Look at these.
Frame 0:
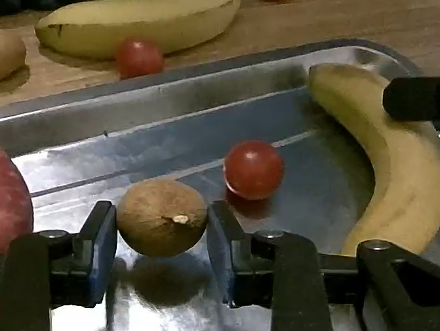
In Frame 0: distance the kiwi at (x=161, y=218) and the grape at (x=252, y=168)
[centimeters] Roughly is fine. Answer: 6 cm
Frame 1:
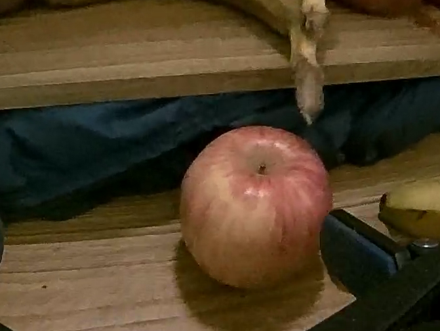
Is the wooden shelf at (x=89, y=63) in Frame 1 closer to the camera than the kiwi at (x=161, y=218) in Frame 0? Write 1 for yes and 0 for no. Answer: 0
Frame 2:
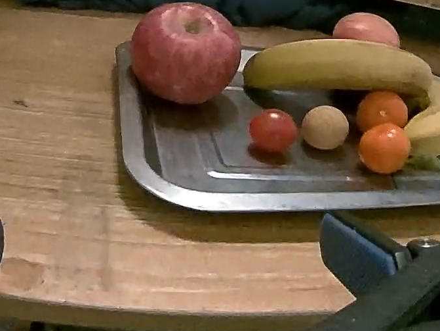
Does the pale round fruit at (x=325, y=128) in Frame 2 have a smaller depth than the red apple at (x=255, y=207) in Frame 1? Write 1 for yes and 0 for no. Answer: 0
